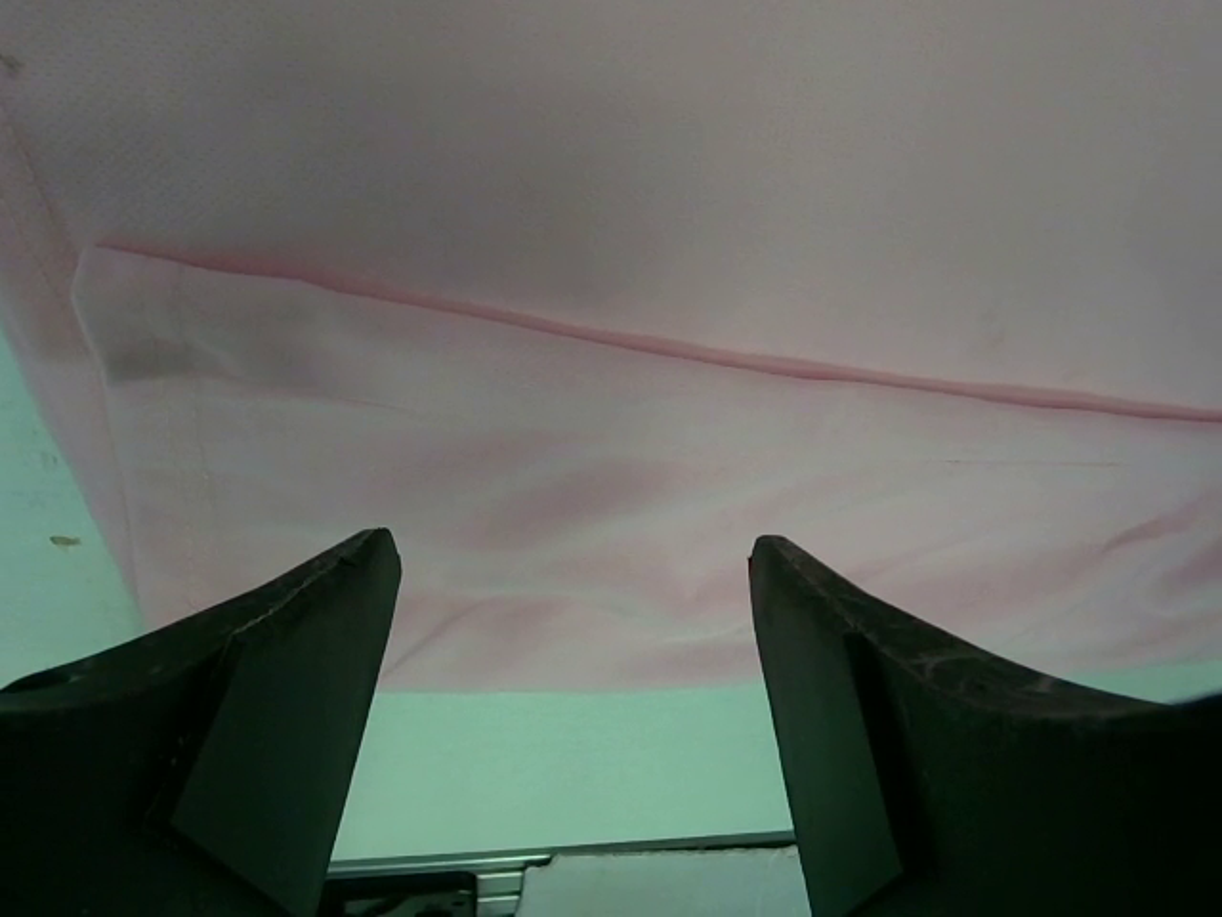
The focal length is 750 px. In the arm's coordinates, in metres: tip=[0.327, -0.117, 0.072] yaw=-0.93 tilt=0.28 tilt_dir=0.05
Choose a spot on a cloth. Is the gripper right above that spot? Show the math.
Cloth: pixel (587, 295)
Going straight down, the gripper lands at: (544, 408)
Gap right in the image ≈ 0.011 m
Gap up in the image ≈ 0.031 m
Image right, in the arm's axes = (cos(yaw), sin(yaw)) = (cos(-0.93), sin(-0.93)) = (0.598, -0.802)
Image up, in the arm's axes = (-sin(yaw), cos(yaw)) = (0.802, 0.598)
Move = gap right × image right + gap up × image up = 0.011 × (0.598, -0.802) + 0.031 × (0.802, 0.598) = (0.031, 0.010) m
Target = tip + move = (0.327, -0.117) + (0.031, 0.010) = (0.358, -0.107) m
Length of the move = √(0.031² + 0.010²) = 0.033 m
Lined up (within 0.02 m)? 0.033 ≥ 0.02, so no
